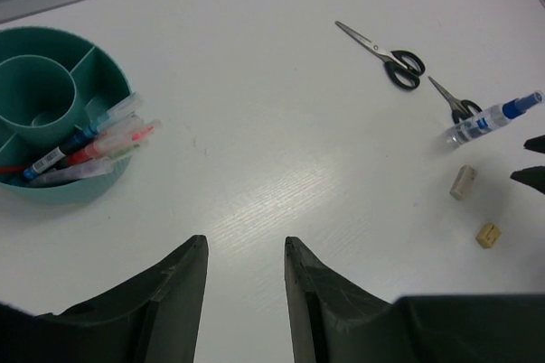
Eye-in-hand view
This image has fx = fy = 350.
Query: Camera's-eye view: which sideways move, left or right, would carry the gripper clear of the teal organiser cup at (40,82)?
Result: right
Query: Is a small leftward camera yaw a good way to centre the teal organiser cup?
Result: yes
